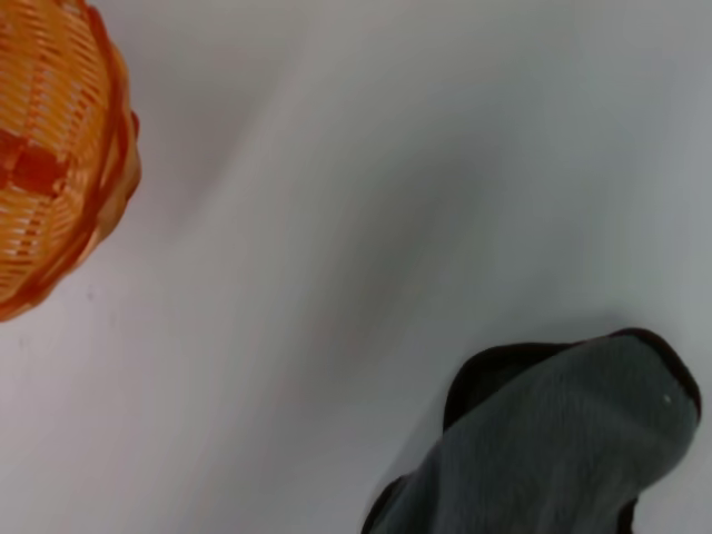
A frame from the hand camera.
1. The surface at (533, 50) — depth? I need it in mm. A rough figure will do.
296 millimetres
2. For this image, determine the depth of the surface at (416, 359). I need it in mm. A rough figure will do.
292 millimetres
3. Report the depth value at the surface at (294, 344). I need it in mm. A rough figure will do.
298 millimetres
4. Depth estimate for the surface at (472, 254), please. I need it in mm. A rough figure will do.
293 millimetres
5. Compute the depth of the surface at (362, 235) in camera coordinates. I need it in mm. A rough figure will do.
298 millimetres
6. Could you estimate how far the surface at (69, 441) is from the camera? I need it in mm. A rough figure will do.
306 millimetres
